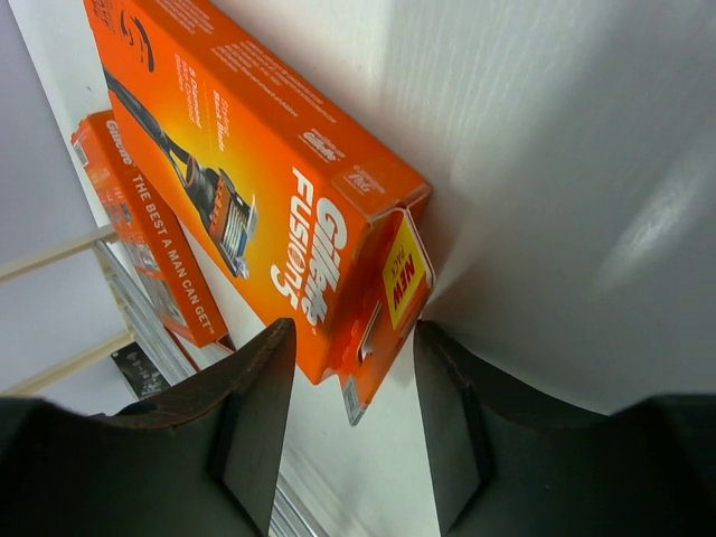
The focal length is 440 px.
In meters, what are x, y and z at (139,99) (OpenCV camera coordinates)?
(-0.093, -0.072, 0.188)

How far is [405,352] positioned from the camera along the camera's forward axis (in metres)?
0.166

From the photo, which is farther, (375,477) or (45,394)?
(45,394)

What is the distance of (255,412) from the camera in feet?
0.300

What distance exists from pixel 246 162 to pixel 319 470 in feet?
0.845

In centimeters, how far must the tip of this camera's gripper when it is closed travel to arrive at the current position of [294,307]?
2.5

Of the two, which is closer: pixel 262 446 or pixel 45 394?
pixel 262 446

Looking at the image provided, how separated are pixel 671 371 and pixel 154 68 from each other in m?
0.184

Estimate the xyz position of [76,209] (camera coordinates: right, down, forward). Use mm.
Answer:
(-367, -75, 573)

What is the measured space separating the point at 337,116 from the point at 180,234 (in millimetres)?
216

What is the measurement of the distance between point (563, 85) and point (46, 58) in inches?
18.45

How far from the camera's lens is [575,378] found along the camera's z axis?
0.111m

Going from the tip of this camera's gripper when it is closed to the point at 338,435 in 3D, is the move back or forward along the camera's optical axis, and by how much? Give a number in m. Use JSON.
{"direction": "forward", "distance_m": 0.110}

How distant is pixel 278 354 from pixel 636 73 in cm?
9.8

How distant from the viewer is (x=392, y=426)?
201 mm

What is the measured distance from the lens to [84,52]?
0.302 m

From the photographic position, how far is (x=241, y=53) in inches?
5.54

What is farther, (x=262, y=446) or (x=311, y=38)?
(x=311, y=38)

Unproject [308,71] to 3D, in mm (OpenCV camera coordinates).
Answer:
(-15, -61, 135)

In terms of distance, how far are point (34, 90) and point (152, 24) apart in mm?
432

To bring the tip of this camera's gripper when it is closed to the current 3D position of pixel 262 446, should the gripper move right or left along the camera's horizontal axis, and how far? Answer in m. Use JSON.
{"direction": "left", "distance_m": 0.018}

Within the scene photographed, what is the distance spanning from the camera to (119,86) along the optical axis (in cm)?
20.1

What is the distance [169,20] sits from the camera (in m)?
0.146

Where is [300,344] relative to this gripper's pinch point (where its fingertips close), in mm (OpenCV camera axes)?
(-19, 12, 26)

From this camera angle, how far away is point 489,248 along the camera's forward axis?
0.114m

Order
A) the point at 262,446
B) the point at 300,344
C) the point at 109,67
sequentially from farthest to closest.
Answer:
the point at 109,67 → the point at 300,344 → the point at 262,446

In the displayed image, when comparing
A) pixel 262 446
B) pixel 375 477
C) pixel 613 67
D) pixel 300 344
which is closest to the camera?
pixel 613 67
